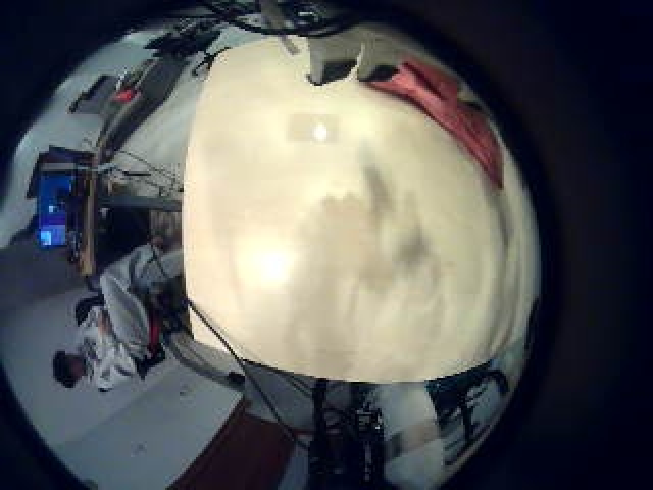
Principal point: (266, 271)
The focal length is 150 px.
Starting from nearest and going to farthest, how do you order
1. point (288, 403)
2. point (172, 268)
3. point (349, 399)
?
point (349, 399), point (288, 403), point (172, 268)

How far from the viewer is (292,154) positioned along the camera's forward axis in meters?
0.157

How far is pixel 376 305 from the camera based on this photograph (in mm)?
157

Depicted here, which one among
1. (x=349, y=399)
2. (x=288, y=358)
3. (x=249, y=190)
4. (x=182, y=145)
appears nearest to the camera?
(x=249, y=190)

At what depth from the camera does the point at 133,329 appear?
2.263 ft

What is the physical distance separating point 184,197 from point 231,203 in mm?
103

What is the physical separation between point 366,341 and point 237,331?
0.630 feet

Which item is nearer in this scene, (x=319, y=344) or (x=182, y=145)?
(x=319, y=344)

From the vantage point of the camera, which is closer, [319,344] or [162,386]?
[319,344]

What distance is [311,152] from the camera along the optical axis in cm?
15.0

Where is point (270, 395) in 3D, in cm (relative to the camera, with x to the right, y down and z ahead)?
(1.2, 45.7, 46.8)

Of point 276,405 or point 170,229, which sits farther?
point 170,229

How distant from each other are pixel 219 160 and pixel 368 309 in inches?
11.48

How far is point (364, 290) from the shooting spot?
0.160m

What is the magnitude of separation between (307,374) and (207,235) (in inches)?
10.59

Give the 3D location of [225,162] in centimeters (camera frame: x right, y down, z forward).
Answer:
(-6.1, -16.1, 19.1)

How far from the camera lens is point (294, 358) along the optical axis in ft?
0.689

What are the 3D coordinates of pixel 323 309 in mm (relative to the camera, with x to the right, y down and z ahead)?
(71, 47, 182)

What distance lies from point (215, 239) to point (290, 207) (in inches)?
4.70

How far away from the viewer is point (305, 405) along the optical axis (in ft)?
1.361

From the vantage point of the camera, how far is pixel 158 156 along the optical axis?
1255 mm

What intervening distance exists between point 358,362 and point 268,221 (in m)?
0.230

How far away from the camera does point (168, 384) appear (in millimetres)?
1189
